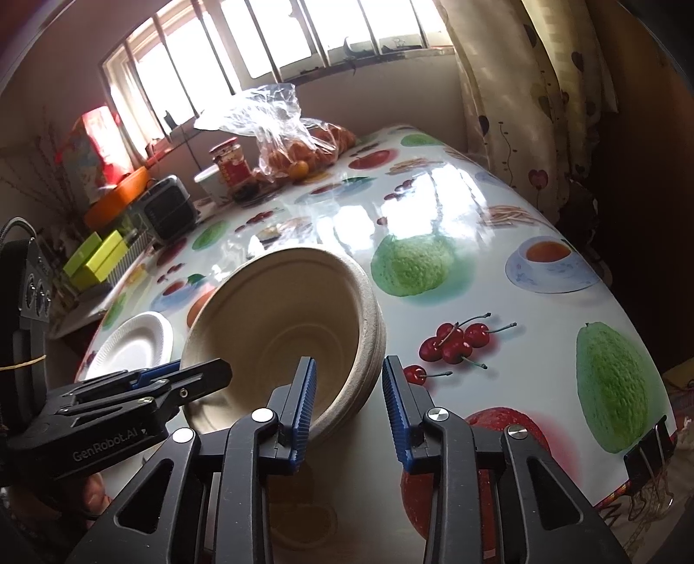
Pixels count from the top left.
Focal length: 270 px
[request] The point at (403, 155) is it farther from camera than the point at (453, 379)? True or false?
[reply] true
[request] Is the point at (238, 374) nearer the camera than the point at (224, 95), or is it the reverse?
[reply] Closer: the point at (238, 374)
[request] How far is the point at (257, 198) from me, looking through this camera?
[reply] I'd say 48.4 cm.
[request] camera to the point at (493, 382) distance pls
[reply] Estimated at 13.5 cm.
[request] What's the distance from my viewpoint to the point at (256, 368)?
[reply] The camera is 17.3 cm from the point at (256, 368).
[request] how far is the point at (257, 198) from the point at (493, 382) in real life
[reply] They're about 49.9 cm apart.
